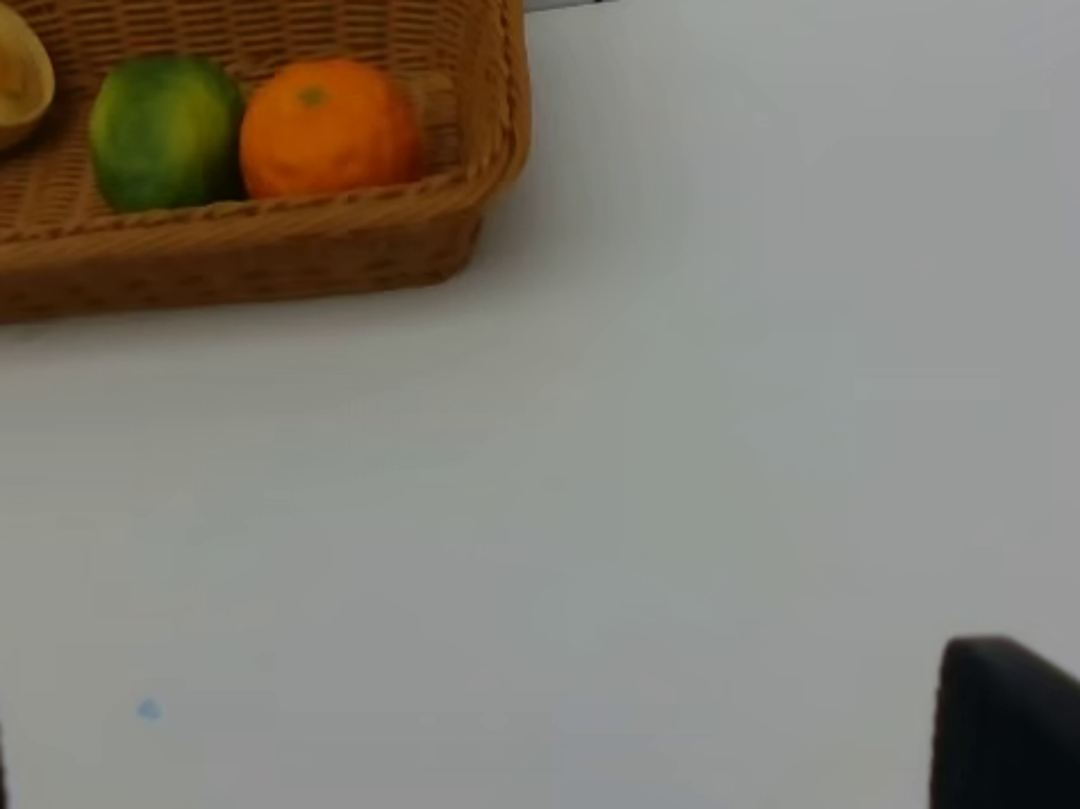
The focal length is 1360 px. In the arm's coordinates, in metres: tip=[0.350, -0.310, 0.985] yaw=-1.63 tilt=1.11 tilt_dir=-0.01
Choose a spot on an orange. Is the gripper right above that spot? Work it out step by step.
Orange: pixel (333, 126)
Going straight down, the gripper lands: below the image
Offset right in the image ≈ -0.059 m
Offset up in the image ≈ 0.360 m
Image right, in the arm's axes = (cos(yaw), sin(yaw)) = (cos(-1.63), sin(-1.63)) = (-0.059, -0.998)
Image up, in the arm's axes = (-sin(yaw), cos(yaw)) = (0.998, -0.059)
Move = offset right × image right + offset up × image up = -0.059 × (-0.059, -0.998) + 0.360 × (0.998, -0.059) = (0.363, 0.038) m
New position = tip + move = (0.350, -0.310) + (0.363, 0.038) = (0.713, -0.272) m
Distance to move = √(0.363² + 0.038²) = 0.365 m
Lined up (within 0.02 m)? 0.365 ≥ 0.02, so no
